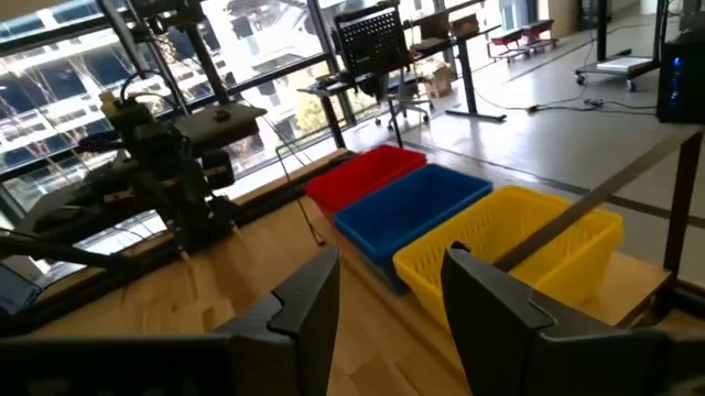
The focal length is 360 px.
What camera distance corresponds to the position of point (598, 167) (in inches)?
84.76

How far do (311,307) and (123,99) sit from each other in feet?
2.119

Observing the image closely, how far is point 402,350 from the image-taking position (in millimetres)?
374

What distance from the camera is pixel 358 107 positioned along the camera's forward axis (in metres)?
4.296

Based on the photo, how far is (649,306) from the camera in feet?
1.010

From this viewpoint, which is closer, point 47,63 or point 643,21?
point 47,63

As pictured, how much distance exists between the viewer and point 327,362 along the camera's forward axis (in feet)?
0.282

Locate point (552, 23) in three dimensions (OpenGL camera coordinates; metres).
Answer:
(2.652, 2.409, -4.867)

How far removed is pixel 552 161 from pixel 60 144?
13.776 ft

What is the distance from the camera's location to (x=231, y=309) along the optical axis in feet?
1.699

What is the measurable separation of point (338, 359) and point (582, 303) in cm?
24.4

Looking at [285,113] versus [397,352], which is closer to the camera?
[397,352]

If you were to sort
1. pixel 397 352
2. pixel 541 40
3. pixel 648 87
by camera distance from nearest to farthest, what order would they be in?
pixel 397 352
pixel 648 87
pixel 541 40

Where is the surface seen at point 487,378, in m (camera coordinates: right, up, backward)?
(0.028, -0.039, -0.077)

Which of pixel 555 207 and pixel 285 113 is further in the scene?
pixel 285 113

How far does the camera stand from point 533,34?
493.7cm

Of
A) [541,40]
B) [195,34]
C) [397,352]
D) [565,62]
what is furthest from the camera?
[541,40]

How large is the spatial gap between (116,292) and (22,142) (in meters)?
3.613

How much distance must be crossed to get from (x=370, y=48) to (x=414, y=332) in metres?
2.426

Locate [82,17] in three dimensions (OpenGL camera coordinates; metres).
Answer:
(-2.469, 1.621, -3.152)

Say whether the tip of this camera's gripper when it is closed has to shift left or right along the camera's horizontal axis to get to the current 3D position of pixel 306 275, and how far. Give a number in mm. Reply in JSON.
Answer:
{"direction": "left", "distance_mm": 23}

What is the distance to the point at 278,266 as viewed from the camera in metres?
0.580

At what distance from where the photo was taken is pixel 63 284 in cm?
72.3

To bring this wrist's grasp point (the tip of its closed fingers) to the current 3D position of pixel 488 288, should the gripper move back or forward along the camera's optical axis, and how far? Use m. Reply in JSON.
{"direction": "back", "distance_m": 0.033}

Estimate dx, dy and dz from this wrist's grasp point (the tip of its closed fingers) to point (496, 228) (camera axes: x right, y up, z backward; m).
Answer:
(0.133, -0.012, -0.264)

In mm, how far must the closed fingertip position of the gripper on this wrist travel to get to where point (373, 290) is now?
369

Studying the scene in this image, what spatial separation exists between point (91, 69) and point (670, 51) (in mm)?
4547
